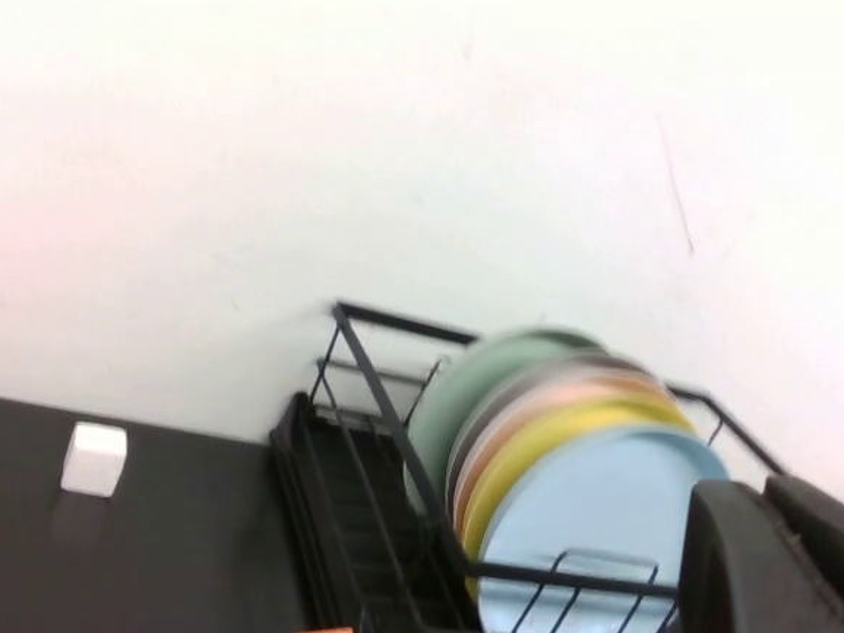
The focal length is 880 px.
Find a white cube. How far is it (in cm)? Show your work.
Pixel: (94, 461)
Endpoints: (88, 493), (102, 426)
Apparent span = sqrt((102 - 88)**2 + (493 - 426)**2) = 68 px
Actual span ~ 4.6 cm
Distance = focal length * actual span / apparent span = 880 * 4.6 / 68 = 59.5 cm
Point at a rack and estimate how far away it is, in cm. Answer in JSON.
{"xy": [397, 567], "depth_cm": 57.1}
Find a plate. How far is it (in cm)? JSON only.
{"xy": [625, 480], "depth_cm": 61.3}
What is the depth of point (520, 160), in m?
0.727
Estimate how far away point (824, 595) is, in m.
0.082
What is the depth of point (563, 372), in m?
0.632
